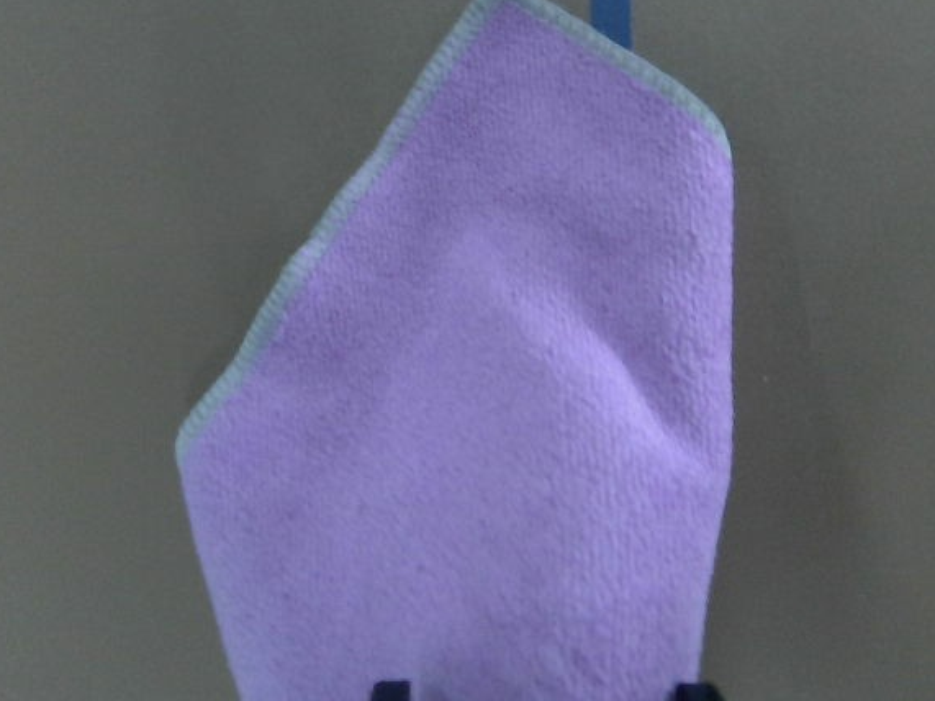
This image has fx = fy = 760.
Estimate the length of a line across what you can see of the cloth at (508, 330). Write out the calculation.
Actual span ≈ 12.1 cm
Endpoints: (249, 330), (729, 330)
Span in the image = 729 - 249 = 480 px
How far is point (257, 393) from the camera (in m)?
0.20
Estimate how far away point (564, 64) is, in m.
0.18
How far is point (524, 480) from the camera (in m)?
0.16
